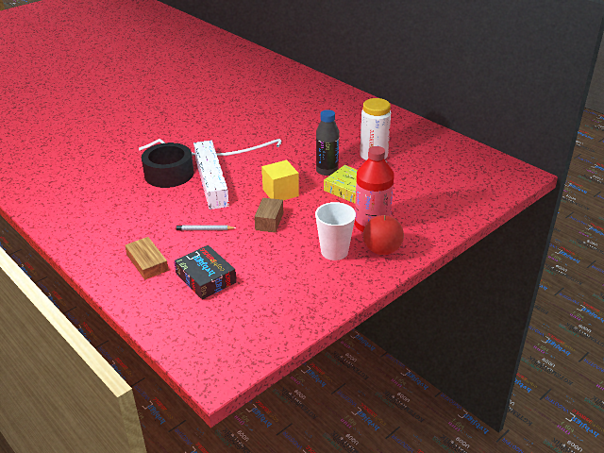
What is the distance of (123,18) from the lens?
2.27m

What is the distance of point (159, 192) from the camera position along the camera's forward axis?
1460 millimetres

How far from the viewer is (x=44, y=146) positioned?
1.61 metres

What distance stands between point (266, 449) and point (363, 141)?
94.8 centimetres

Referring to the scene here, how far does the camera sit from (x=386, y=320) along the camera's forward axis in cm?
217.8

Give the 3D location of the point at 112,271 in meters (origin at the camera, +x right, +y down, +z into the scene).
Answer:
(-0.338, 0.080, 1.256)

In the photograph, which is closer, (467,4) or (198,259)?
(198,259)

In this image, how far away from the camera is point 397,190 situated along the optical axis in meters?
1.46

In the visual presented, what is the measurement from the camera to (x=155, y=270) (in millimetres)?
1237

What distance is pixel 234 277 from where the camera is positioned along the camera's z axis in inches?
47.96

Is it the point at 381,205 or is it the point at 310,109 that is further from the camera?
the point at 310,109

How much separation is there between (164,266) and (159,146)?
0.37 m

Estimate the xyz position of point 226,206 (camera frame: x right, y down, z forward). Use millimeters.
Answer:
(-152, -41, 1411)

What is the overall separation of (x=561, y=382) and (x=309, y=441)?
2.611ft

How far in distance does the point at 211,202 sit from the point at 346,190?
0.889 feet

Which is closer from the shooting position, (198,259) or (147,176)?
(198,259)

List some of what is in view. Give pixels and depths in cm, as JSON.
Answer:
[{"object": "pen", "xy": [204, 227], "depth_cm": 134.4}]

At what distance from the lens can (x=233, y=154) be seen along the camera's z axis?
1.58 m
